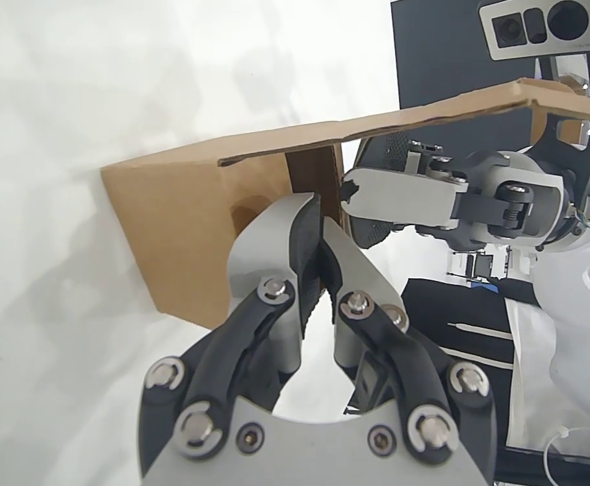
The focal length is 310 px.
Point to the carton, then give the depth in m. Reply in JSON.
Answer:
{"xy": [170, 214], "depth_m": 0.127}

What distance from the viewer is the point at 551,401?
1.716 ft

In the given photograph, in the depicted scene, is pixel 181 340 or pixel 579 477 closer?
pixel 181 340

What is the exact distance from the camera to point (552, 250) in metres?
0.199

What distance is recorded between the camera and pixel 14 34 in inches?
4.22

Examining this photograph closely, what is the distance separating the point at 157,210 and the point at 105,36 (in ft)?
0.273

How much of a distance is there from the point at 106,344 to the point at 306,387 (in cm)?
20.5

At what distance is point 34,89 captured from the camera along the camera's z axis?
0.378 feet

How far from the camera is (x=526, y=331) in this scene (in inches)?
22.47

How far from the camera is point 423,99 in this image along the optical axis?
0.916 m

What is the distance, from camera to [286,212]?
110mm

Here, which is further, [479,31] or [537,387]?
[479,31]

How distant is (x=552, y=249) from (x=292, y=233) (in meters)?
0.202

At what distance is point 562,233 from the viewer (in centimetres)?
18.1

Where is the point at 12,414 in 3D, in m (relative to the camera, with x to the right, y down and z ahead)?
(-0.108, 0.066, 0.120)

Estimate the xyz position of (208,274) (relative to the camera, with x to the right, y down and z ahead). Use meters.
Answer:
(-0.036, 0.013, 0.133)

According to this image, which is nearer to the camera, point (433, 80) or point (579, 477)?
point (579, 477)

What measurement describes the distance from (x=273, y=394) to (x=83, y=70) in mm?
148
